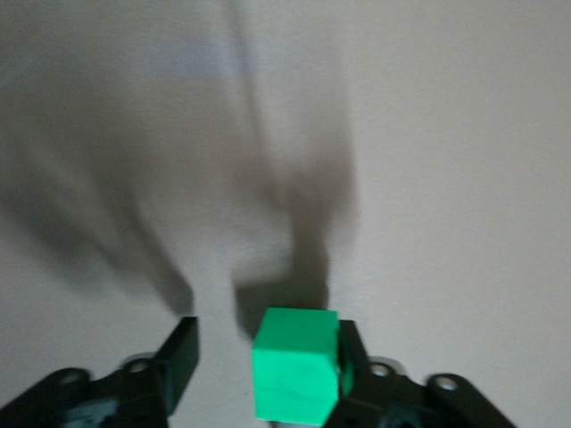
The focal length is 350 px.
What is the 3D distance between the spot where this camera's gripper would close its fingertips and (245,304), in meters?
0.02

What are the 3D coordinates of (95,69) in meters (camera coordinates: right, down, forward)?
(-0.067, -0.052, 0.119)

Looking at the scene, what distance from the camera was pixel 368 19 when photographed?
12.3cm

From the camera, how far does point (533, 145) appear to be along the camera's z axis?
0.15m

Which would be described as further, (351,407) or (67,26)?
(67,26)

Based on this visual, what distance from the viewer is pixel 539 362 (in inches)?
8.31

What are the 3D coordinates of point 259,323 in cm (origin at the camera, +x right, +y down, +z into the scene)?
(-1.5, 5.3, 17.3)

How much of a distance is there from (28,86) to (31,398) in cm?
10.0

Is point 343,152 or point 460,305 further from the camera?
point 460,305

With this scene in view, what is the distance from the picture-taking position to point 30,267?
0.14 meters

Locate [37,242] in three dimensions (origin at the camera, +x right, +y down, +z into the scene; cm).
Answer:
(-10.3, 1.0, 14.2)

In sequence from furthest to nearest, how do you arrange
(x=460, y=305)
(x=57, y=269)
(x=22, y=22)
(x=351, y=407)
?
(x=460, y=305) → (x=57, y=269) → (x=22, y=22) → (x=351, y=407)

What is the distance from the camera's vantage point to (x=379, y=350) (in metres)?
0.19

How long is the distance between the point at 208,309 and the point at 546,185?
171mm

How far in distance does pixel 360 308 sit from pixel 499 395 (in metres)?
0.12

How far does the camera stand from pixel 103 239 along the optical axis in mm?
145

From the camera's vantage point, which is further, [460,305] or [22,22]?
[460,305]

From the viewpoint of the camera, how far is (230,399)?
18.9 centimetres

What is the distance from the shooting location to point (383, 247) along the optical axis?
165mm

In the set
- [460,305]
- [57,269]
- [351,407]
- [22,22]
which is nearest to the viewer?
[351,407]

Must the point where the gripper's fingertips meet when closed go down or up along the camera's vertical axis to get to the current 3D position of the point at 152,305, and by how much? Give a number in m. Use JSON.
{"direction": "up", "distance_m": 0.021}

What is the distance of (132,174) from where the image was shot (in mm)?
136

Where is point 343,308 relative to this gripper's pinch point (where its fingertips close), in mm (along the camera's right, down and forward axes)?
(39, -16, 12)

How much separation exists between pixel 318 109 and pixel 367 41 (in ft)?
0.10

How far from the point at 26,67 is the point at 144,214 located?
0.208 feet

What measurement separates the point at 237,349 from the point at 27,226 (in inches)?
4.30

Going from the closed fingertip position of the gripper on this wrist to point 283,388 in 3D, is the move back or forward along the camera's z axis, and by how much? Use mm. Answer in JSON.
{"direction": "back", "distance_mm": 39}
